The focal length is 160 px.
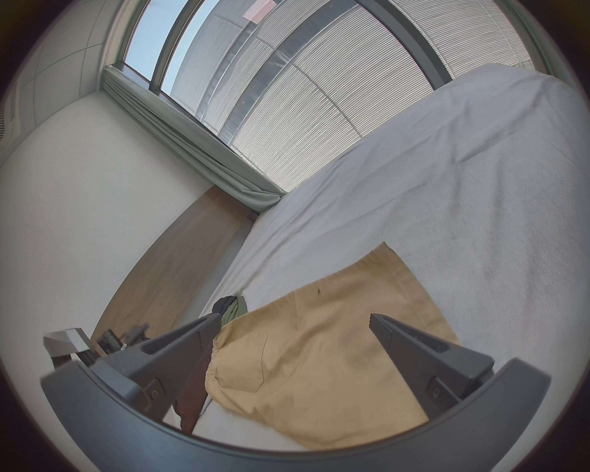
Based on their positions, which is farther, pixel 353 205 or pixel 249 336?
pixel 353 205

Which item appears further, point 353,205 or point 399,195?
point 353,205

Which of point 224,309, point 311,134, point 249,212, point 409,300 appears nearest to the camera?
point 409,300

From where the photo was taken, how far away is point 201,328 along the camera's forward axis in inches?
2.69

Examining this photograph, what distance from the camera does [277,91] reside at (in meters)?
0.766

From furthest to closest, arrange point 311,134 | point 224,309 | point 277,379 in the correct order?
point 311,134 > point 224,309 > point 277,379

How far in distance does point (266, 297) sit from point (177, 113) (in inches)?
54.73

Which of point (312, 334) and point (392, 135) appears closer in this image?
point (312, 334)

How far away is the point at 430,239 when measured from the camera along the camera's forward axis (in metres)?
0.182

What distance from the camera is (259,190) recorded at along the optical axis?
1.169 m

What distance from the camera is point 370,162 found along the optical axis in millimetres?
483

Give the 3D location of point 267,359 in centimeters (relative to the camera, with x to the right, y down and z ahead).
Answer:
(-4.2, 19.6, 21.3)

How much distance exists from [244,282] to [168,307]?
56.2cm

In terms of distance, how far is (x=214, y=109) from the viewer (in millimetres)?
930

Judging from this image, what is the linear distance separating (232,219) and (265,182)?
390mm

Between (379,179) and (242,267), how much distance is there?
0.663 m

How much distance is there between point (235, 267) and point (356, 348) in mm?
773

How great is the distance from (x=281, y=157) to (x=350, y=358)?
3.819 ft

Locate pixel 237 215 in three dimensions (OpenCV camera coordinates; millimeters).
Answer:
(-455, -172, 1246)

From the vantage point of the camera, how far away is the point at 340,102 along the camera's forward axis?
2.444 ft

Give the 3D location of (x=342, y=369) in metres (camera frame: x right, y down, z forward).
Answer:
(0.055, 0.149, 0.143)

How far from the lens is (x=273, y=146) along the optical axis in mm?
1019

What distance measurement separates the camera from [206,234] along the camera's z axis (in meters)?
1.024
